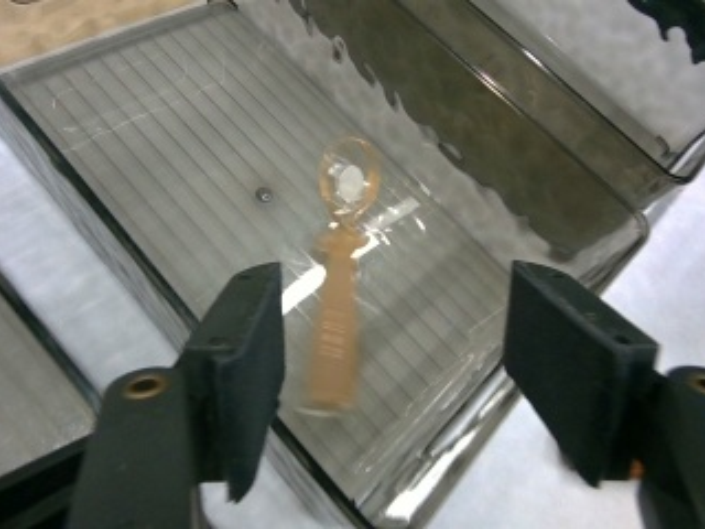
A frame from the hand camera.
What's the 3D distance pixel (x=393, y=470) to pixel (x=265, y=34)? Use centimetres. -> 25.0
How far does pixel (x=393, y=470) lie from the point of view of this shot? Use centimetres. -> 19.2
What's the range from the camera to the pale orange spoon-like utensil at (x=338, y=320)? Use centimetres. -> 20.8
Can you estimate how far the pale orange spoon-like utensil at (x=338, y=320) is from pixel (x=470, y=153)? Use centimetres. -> 10.0
